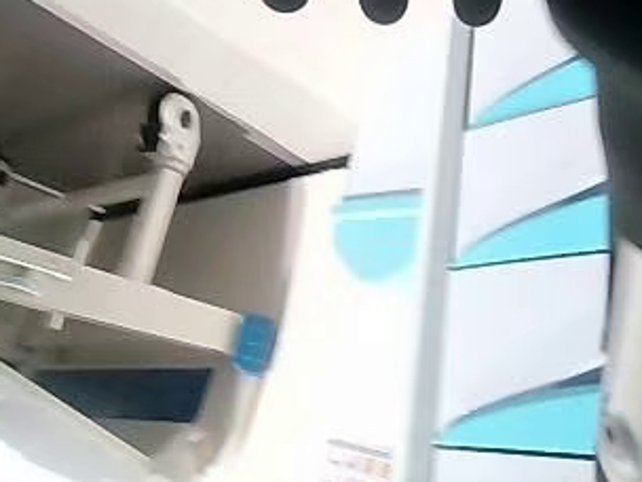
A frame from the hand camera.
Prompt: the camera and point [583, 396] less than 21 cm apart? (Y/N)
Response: N

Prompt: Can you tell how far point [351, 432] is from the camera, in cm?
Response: 55.5 cm

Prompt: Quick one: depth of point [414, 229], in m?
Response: 0.555 m

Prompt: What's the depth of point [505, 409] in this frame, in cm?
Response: 35.9 cm

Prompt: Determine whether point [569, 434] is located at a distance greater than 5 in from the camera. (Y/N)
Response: Y

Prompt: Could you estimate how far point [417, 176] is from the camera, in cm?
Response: 57.0 cm

